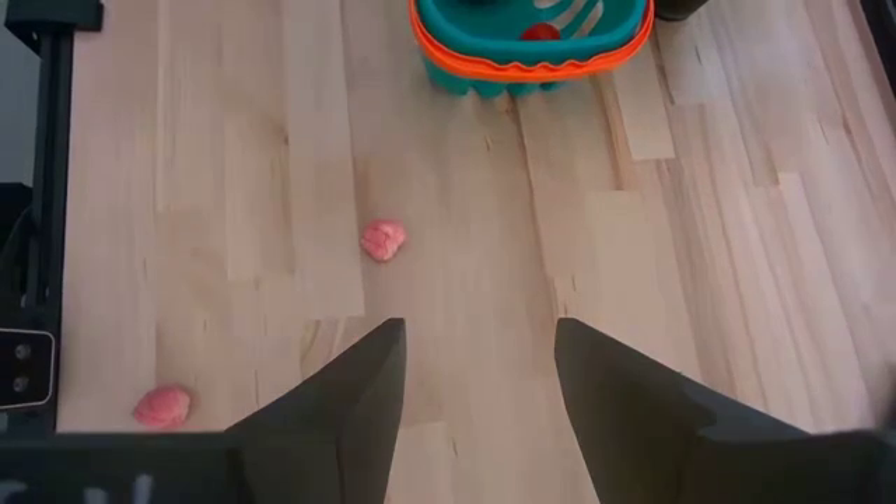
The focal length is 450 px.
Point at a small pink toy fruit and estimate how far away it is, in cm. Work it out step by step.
Position in the image: (384, 240)
Edges: (368, 254), (395, 222)
Apparent span = sqrt((395 - 368)**2 + (254 - 222)**2) = 42 px
True span ~ 3.0 cm
Distance = focal length * true span / apparent span = 450 * 3.0 / 42 = 32.1 cm
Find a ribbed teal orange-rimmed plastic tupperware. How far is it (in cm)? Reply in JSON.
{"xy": [532, 56], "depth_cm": 29.2}
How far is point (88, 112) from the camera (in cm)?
33.0
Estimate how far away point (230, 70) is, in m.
0.35
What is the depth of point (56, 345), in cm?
28.6
